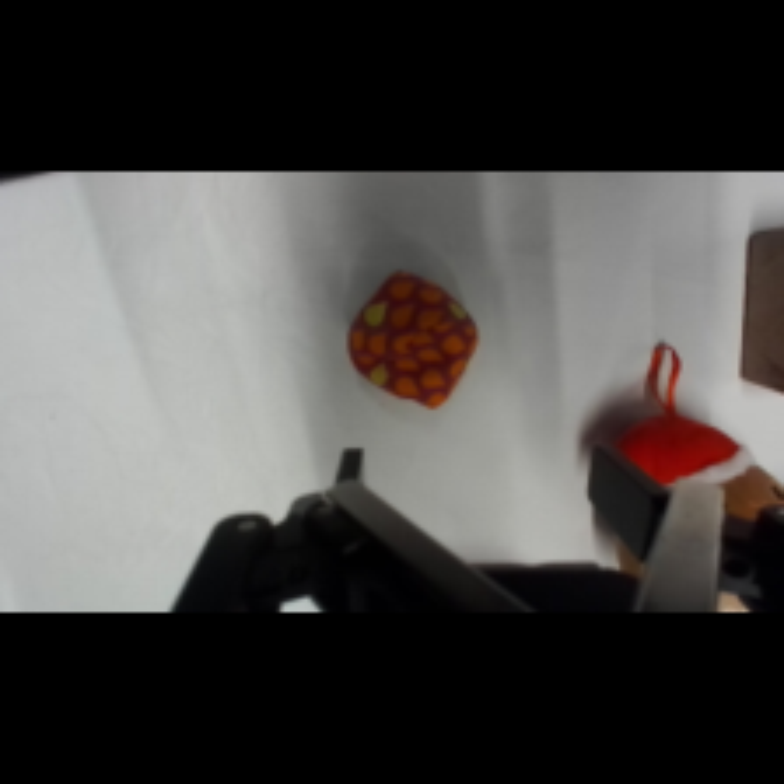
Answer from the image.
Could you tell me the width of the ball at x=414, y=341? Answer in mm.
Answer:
60 millimeters
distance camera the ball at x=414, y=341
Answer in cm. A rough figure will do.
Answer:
20 centimeters
